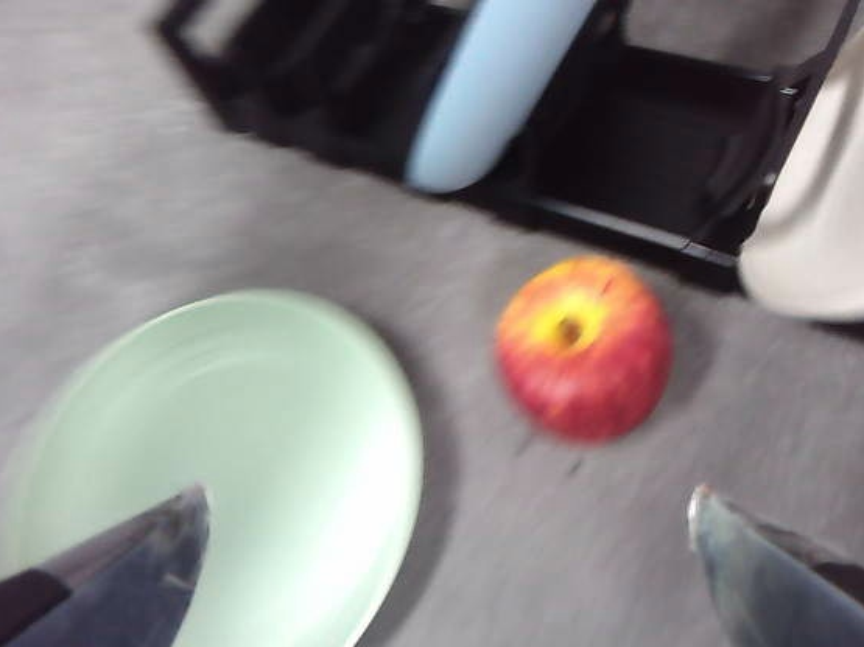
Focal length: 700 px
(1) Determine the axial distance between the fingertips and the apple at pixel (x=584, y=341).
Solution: Around 13.6 cm.
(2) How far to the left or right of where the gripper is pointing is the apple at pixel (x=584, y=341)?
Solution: 4.9 cm to the right.
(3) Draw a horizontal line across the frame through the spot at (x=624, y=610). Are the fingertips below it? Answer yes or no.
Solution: No.
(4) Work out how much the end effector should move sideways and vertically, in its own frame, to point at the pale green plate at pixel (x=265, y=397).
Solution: 9.7 cm to the left / 6.9 cm down.
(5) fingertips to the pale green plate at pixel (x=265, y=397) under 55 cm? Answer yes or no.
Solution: Yes.
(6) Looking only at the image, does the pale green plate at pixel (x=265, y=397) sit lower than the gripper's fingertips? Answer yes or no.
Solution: No.
